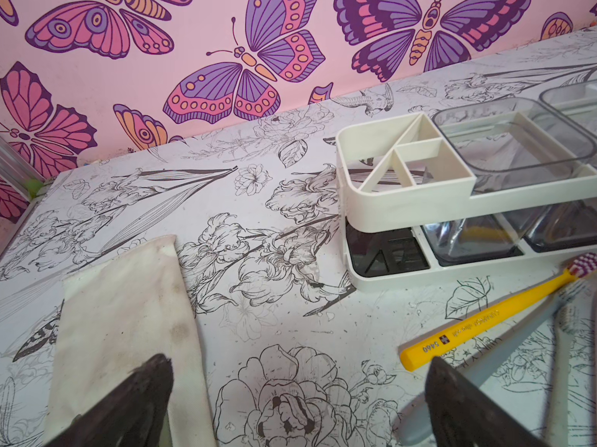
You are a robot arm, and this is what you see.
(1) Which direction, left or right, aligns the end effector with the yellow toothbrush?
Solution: right
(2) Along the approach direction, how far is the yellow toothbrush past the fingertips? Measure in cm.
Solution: 7 cm
